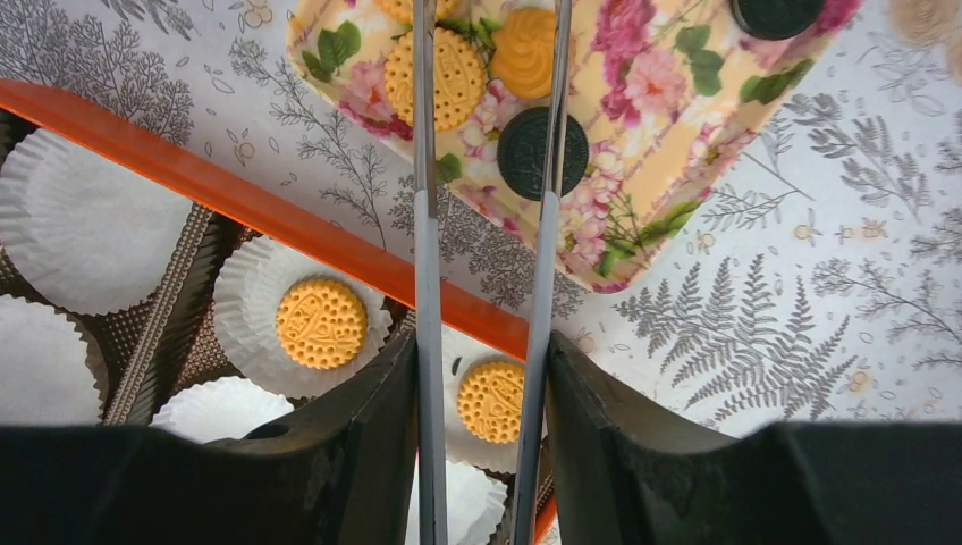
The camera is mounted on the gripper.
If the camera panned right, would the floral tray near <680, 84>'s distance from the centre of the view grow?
no
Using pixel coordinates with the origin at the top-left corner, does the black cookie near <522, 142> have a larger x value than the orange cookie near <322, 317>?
yes
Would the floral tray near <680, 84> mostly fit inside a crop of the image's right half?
yes
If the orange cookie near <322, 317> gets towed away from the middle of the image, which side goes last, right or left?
right
